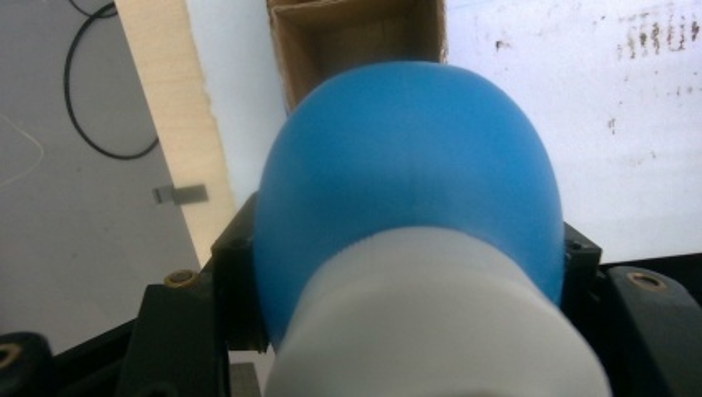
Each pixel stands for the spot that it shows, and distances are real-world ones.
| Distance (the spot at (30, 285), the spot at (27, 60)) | 79.1 centimeters |
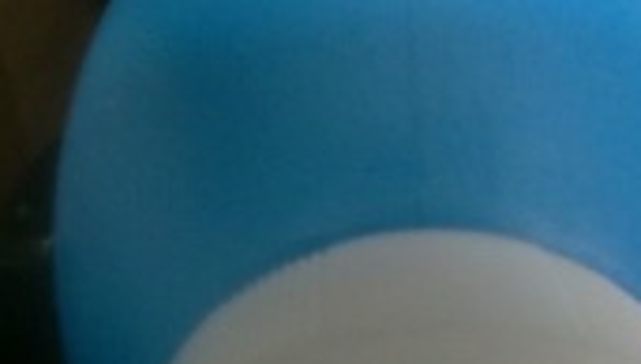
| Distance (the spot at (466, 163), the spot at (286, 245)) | 1.9 centimeters |
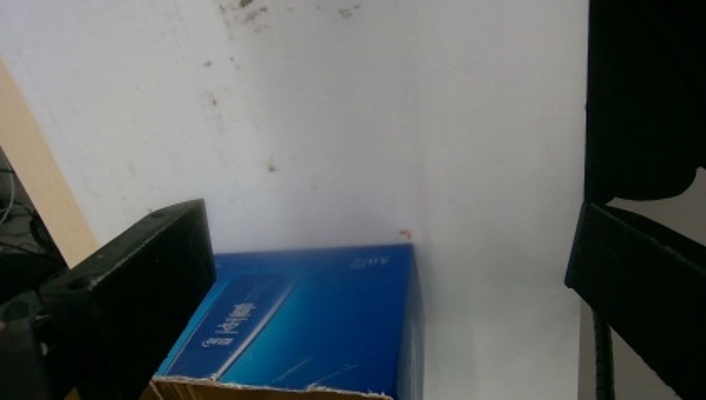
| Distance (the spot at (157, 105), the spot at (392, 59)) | 21.9 centimeters |
